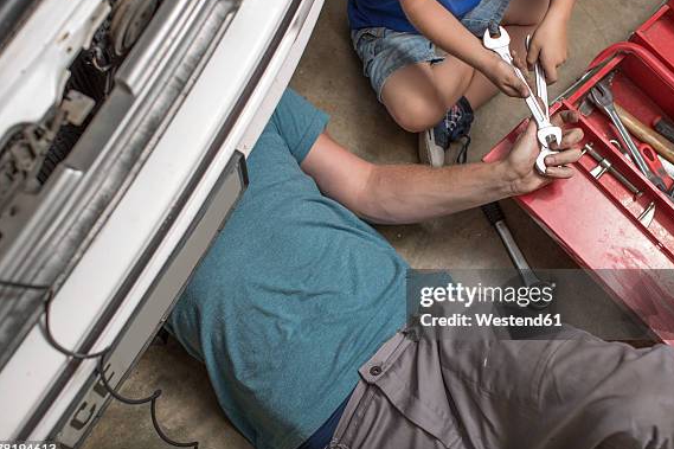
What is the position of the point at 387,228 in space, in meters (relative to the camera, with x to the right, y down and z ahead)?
(0.11, 0.01, 1.64)

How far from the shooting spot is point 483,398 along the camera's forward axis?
1107 mm

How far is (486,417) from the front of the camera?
3.61ft

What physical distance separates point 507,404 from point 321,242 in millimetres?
390

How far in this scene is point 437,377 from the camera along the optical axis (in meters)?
1.19

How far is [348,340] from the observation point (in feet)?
3.97

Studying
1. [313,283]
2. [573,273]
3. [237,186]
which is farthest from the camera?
[573,273]

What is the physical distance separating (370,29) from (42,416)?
107 cm

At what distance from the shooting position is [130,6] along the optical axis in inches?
32.5

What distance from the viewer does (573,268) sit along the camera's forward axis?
1.64 metres

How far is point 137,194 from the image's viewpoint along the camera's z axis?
2.80ft

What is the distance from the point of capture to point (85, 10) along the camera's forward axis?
31.2 inches

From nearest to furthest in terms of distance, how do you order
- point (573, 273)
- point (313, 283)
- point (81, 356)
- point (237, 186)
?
point (81, 356)
point (237, 186)
point (313, 283)
point (573, 273)

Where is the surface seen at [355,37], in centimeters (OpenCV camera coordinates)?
(4, -42, 165)

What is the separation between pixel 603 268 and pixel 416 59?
22.1 inches

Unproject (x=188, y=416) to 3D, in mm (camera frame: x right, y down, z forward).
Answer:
(-303, 393, 1522)

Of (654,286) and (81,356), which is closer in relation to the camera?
(81,356)

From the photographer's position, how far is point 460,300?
139 centimetres

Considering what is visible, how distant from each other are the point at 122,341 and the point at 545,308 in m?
0.93

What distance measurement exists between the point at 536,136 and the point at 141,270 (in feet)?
2.52

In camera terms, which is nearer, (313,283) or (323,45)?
(313,283)

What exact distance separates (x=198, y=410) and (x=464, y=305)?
591mm

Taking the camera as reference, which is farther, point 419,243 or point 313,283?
point 419,243
